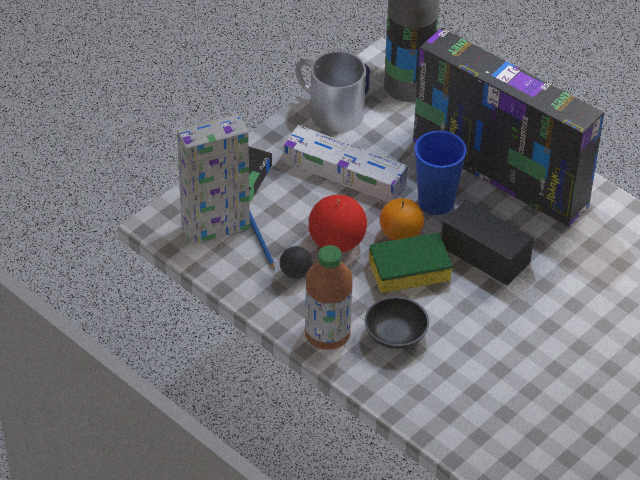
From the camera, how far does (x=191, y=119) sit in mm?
4124

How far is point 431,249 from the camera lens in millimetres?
2927

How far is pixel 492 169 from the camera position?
303.7cm

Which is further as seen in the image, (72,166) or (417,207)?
(72,166)

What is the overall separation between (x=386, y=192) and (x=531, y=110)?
0.26m

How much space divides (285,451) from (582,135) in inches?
38.10

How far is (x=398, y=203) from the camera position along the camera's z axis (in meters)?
2.95

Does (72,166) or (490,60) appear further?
(72,166)

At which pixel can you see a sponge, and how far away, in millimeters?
[410, 262], 2910 millimeters

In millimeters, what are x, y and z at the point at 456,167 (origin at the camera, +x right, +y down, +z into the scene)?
(193, -103, 2940)

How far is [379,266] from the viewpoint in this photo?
2.90 metres

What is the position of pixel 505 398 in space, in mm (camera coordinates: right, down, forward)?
(249, 213, 2790)

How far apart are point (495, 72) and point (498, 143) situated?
0.11 meters

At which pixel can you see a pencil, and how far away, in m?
(261, 241), 2.967 m

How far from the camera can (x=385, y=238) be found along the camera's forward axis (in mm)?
2984

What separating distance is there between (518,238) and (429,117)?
0.26 meters

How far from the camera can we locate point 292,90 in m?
4.19

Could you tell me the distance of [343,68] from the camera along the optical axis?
313.7 centimetres
